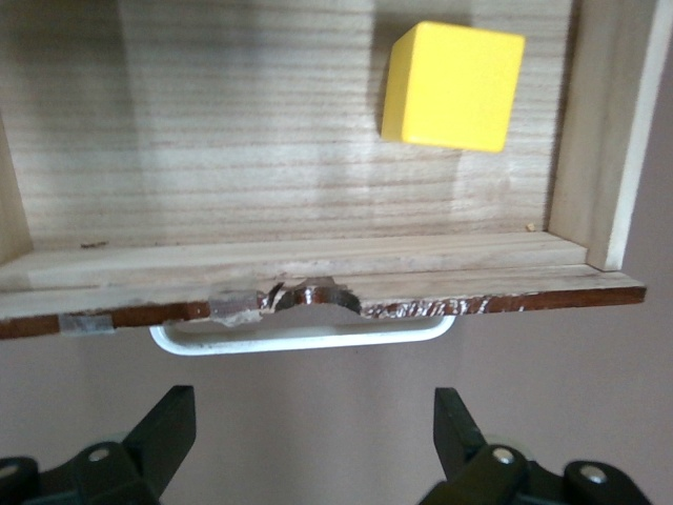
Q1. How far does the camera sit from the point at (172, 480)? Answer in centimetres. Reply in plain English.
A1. It's roughly 38.7 cm from the lens.

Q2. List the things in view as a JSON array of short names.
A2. ["yellow block", "wooden drawer", "white handle", "black gripper fingers"]

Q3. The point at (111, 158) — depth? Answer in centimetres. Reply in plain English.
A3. It's about 21.3 cm away.

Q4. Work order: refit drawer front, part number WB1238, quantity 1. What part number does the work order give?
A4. The part number is WB1238.

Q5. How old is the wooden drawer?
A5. I can't tell its age from the photo.

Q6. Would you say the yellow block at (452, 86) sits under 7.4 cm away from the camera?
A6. No

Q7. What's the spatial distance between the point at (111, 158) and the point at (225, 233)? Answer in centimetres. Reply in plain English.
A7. Close to 6.9 cm.

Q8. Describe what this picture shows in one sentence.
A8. A yellow block sits inside an open wooden drawer with a white handle and a worn front edge, while two black gripper fingers reach in from the bottom of the view.

